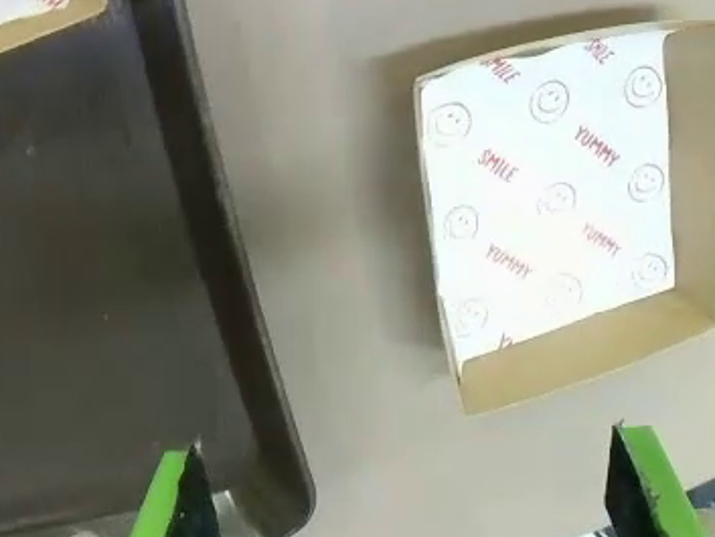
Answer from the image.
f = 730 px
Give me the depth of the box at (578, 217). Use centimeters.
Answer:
30.3 centimeters
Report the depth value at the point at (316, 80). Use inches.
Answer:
10.0 inches
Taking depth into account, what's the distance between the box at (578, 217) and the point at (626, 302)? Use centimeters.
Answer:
5.6 centimeters
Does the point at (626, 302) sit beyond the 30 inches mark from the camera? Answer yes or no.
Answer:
no
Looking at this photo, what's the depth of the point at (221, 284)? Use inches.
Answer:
10.6 inches
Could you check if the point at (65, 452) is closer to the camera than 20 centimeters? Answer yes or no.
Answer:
no
